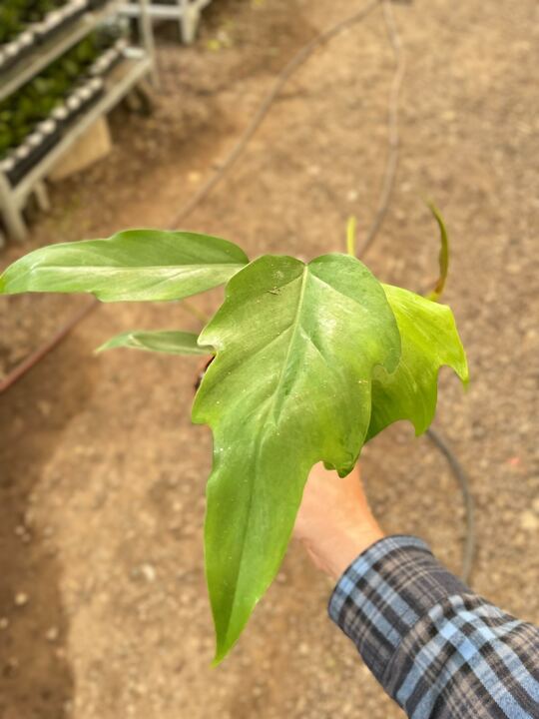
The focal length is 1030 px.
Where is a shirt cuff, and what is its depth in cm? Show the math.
Position in the image: (388, 596)
Edge pixels: (353, 641), (427, 546)
Size in pixels = √((427 − 353)² + (641 − 546)²) = 120 px
Actual size ≈ 9.9 cm
Depth = focal length × actual size / size in pixels = 1030 × 9.9 / 120 = 85.0 cm
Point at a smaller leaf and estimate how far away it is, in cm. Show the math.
Position in the image: (415, 362)
Edge pixels: (369, 438), (431, 303)
Size in pixels = √((431 − 369)² + (438 − 303)²) = 149 px
Actual size ≈ 10.3 cm
Depth = focal length × actual size / size in pixels = 1030 × 10.3 / 149 = 71.2 cm
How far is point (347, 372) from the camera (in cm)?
64.8
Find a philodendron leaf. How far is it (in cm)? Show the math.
Position in the image: (282, 409)
Edge pixels: (217, 658), (327, 257)
Size in pixels = √((327 − 217)² + (658 − 257)²) = 416 px
Actual size ≈ 26.0 cm
Depth = focal length × actual size / size in pixels = 1030 × 26.0 / 416 = 64.4 cm
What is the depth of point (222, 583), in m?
0.608
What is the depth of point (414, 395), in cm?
70.5
